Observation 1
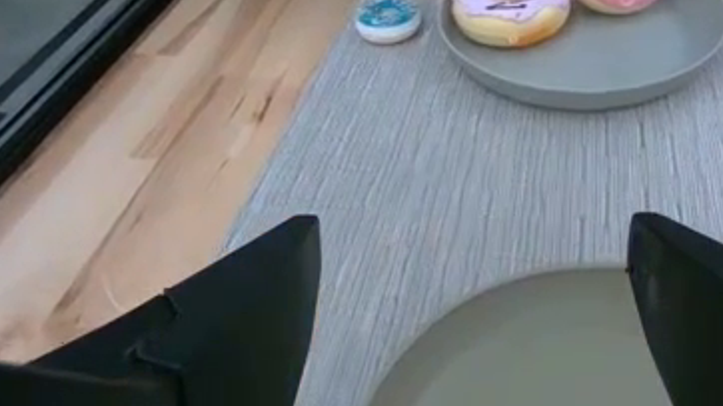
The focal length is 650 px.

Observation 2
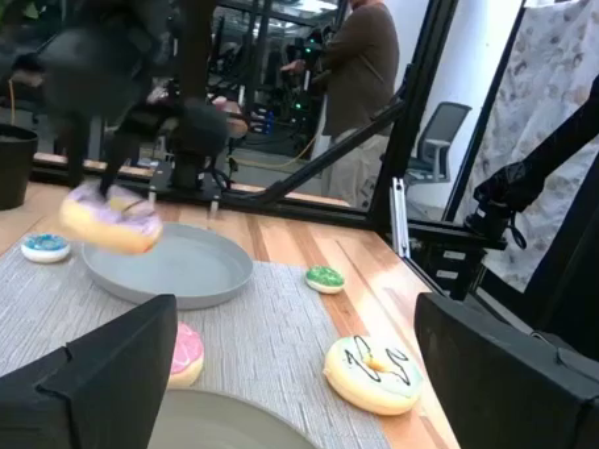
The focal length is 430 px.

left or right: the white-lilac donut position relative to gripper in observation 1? right
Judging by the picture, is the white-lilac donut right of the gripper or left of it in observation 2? left
